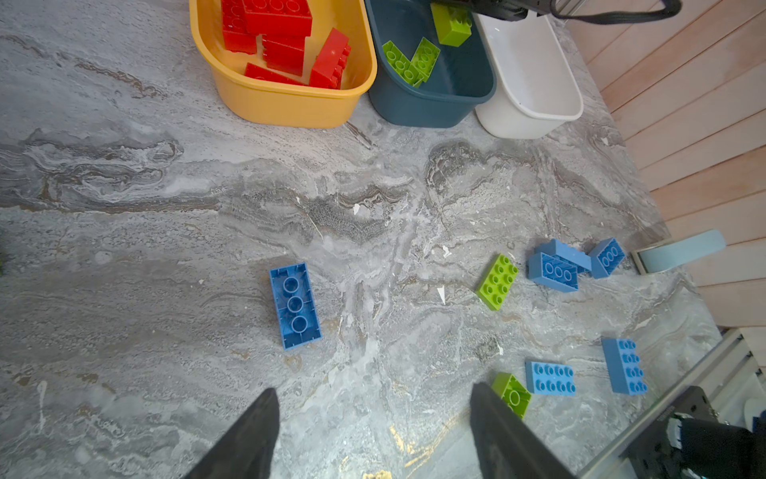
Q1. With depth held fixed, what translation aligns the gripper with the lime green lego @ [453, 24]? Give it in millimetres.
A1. Needs 86 mm right and 158 mm up to point at the lime green lego @ [453, 24].

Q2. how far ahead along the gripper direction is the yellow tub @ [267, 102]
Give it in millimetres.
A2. 211 mm in the pointing direction.

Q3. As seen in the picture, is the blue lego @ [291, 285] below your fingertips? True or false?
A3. False.

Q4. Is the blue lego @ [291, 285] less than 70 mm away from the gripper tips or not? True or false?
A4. False

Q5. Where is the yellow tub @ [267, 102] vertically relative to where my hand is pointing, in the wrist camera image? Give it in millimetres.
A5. Around 86 mm up, I think.

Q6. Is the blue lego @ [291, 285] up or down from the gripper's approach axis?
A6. For pointing at the blue lego @ [291, 285], the required vertical shift in gripper coordinates is down.

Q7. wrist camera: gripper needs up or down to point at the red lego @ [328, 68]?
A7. Move up in the image.

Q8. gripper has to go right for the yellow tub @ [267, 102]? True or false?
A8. False

